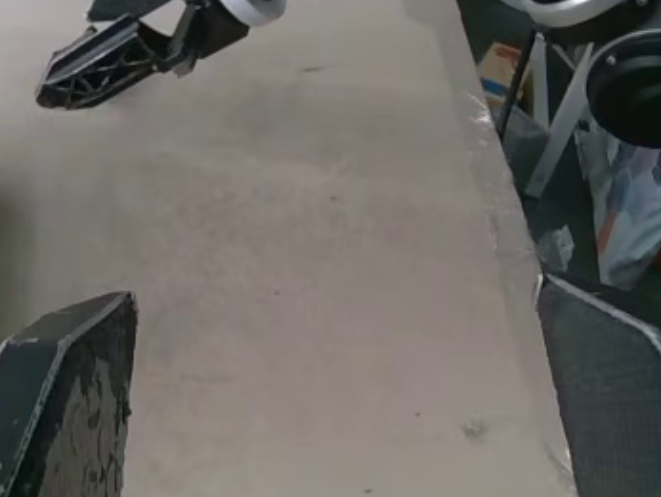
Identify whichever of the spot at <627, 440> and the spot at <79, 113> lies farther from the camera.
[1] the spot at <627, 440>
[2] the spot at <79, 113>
[2]

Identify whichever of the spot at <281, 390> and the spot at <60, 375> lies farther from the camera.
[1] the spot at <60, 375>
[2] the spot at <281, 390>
[2]

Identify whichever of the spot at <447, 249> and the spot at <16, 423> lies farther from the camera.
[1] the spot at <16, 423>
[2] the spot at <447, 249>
[2]

